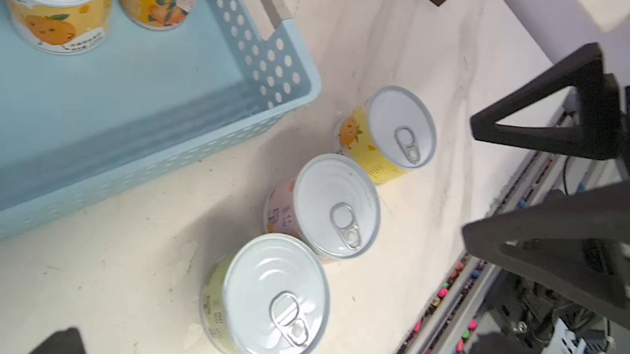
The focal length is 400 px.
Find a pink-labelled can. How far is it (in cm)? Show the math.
Pixel: (320, 206)
Opposite edges: (307, 244), (352, 161)
Size in pixels = √((352 − 307)² + (244 − 161)²) = 94 px
True size ≈ 7.4 cm
Distance = focal length × true size / size in pixels = 400 × 7.4 / 94 = 31.5 cm
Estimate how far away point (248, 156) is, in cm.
35.4
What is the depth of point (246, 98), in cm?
37.1
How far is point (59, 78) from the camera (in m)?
0.310
